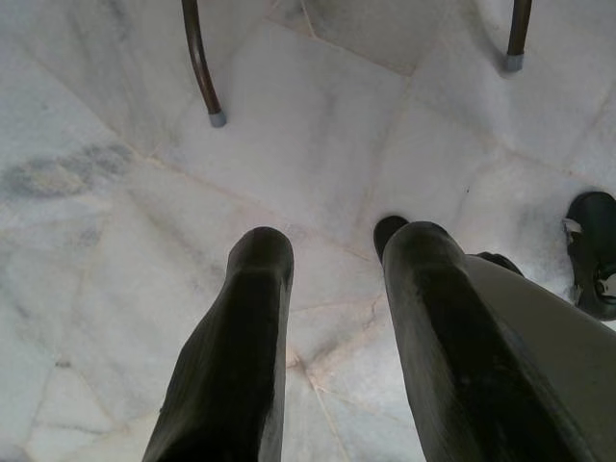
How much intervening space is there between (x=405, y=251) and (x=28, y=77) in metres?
0.751

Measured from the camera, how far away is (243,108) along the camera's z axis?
58.2 centimetres

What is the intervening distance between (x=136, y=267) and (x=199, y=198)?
15.5cm

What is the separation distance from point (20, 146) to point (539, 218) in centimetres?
80.6

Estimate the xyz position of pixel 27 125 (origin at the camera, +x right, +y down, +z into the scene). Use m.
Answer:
(-0.456, -0.168, 0.628)

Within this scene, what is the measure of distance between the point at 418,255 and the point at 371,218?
496mm

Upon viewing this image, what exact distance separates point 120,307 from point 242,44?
1.491ft

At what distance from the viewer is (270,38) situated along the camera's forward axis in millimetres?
571

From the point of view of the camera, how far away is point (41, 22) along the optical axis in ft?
2.000

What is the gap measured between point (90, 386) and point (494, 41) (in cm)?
82.3

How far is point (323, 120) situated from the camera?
572 mm

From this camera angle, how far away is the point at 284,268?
0.089 m

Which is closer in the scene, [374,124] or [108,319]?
[374,124]

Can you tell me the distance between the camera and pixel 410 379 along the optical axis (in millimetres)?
82

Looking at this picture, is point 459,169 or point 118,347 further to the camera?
point 118,347

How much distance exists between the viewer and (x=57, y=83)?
24.19 inches

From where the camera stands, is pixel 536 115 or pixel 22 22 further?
pixel 22 22

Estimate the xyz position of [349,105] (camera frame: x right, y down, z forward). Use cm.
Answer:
(5.6, -18.0, 56.6)

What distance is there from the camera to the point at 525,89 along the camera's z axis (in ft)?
1.769

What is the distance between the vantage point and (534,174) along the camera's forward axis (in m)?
0.547

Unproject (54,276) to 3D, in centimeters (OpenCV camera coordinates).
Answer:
(-42.7, 7.7, 65.0)
